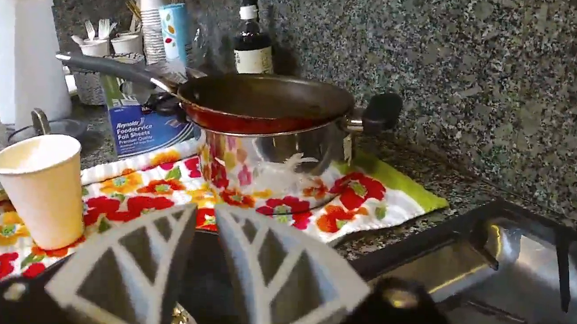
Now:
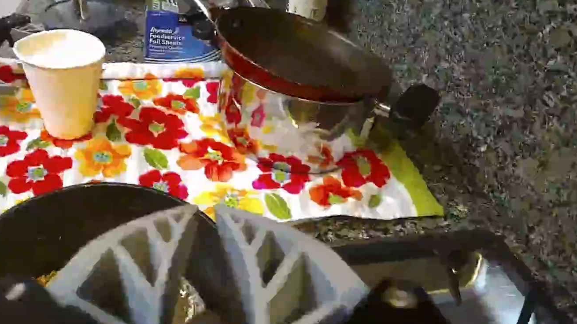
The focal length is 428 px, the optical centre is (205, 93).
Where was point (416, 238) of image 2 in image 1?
[432, 231]
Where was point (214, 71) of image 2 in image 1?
[189, 150]
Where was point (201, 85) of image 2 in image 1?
[180, 165]
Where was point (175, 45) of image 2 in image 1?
[143, 135]
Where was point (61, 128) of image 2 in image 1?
[53, 237]
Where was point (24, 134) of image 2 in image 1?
[14, 255]
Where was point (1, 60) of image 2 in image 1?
out of view
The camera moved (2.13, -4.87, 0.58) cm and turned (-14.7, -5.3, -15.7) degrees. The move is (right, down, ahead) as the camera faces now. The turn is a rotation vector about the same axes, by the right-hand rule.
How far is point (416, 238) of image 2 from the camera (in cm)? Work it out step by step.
In image 1: (432, 231)
Lens distortion: too large to triangulate
Depth ≈ 37.2 cm
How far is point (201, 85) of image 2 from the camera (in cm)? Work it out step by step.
In image 1: (180, 165)
Lens distortion: small
Corrected for the turn = (180, 165) rotated by (14.7, 5.3, 15.7) degrees = (216, 52)
Shift in y = 52 − 85 = -33 px
Pixels from centre = 52 − 93 = -41 px
Depth = (focal length × move down − pixels from centre × move ahead) / shift = (428 × (-4.87) − (-41) × 0.58) / (-33) = (-2084.36 − (-23.78)) / (-33) = -2060.58 / (-33) = 62.4 cm
